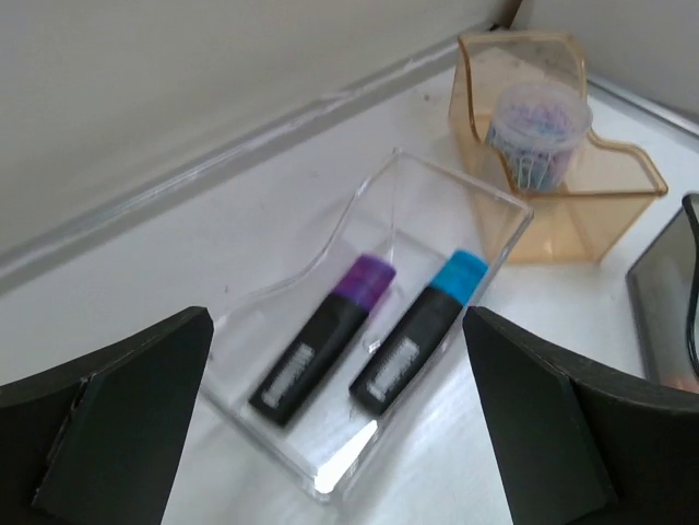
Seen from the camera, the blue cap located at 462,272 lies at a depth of 23.8 centimeters.
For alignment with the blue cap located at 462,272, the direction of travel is right.
